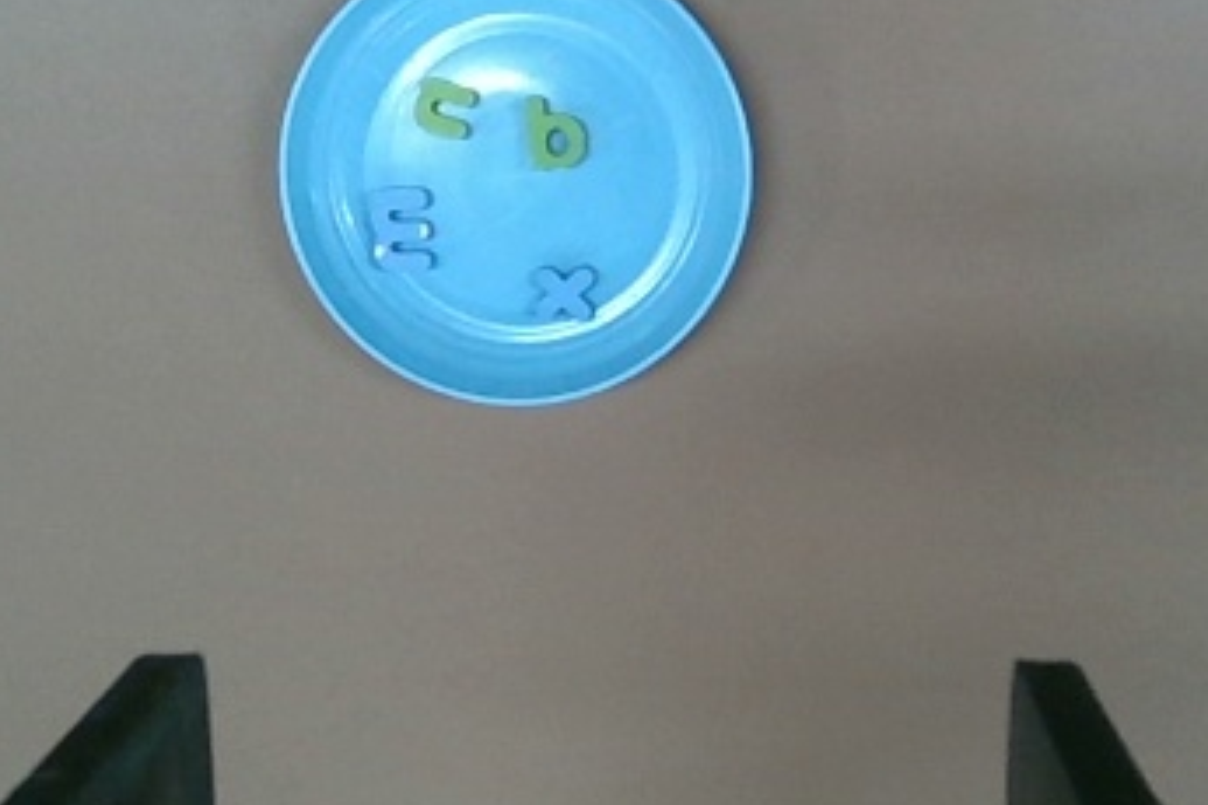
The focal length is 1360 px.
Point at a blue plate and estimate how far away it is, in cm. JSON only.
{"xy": [516, 148], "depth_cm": 59.4}
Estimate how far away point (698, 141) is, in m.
0.589
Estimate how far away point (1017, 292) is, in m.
0.613
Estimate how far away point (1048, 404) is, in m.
0.620
